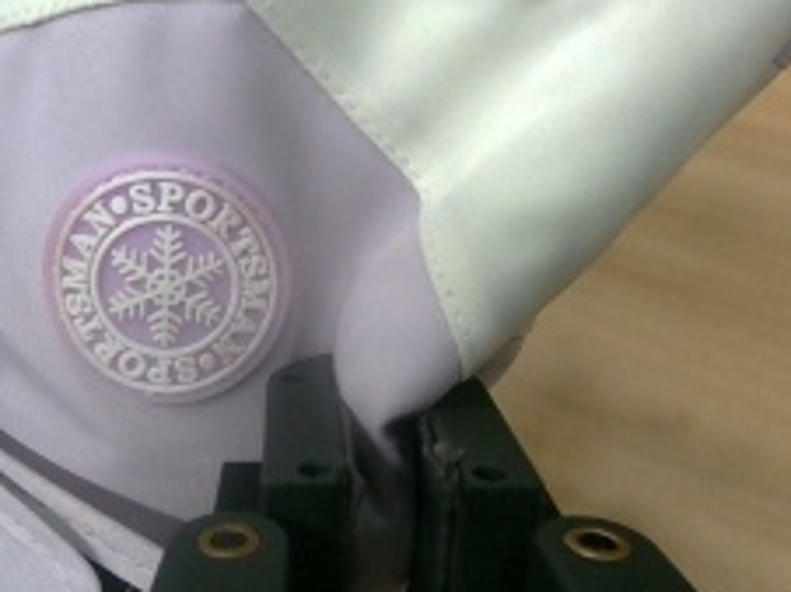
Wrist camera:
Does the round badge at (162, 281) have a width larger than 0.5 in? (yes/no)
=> yes
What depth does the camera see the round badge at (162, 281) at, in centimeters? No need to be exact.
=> 10
